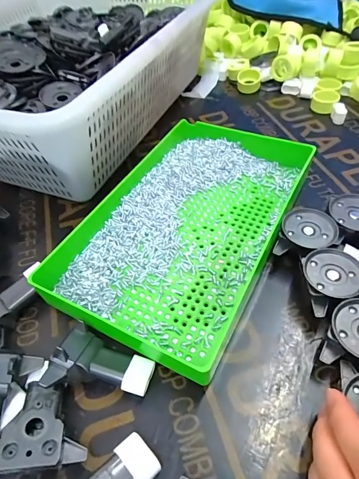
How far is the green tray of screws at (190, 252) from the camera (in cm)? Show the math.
Edges: (223, 126), (115, 341)
Actual size ~ 21.6 cm
Apparent size = sqrt((223 - 115)**2 + (341 - 126)**2) = 241 px
Focal length ~ 340 px
Distance = focal length * actual size / apparent size = 340 * 21.6 / 241 = 30.5 cm
